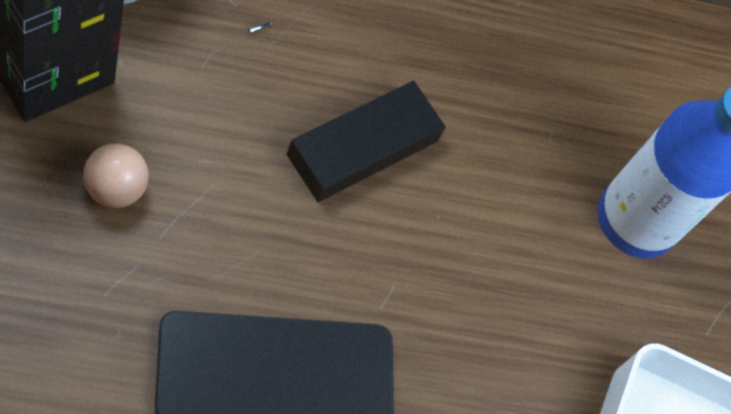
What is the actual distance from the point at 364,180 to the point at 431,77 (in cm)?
10.3

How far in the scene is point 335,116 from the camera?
40.81 inches

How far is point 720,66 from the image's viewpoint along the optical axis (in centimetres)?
112.6

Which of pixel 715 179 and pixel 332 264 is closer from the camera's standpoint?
pixel 715 179

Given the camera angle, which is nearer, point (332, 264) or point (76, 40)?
point (76, 40)

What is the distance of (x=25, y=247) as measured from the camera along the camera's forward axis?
94.8 cm

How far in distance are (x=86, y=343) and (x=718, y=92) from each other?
521 mm

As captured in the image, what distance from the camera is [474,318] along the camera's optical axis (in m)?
0.995

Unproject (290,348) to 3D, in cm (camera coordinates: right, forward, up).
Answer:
(-4.9, 95.0, -9.3)

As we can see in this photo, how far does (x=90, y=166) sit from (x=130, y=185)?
2.9 cm

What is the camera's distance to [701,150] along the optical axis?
0.920m

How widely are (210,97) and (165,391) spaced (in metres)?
0.220

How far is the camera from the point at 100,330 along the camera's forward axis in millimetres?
936

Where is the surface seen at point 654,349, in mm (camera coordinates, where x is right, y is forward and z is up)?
(195, 969, -96)

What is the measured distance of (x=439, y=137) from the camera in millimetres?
1038

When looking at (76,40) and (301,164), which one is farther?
(301,164)

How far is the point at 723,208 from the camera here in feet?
3.524
